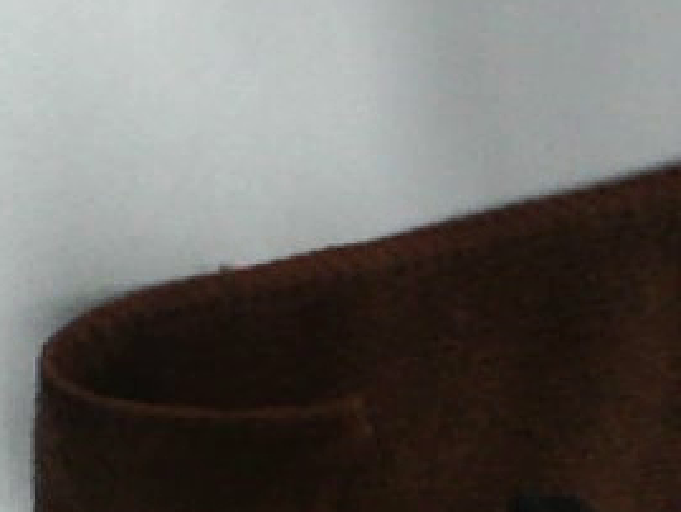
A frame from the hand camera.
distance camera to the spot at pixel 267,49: 16.1 centimeters
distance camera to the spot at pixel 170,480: 16.2 centimeters
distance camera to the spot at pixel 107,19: 16.1 centimeters
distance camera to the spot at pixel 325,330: 16.3 centimeters
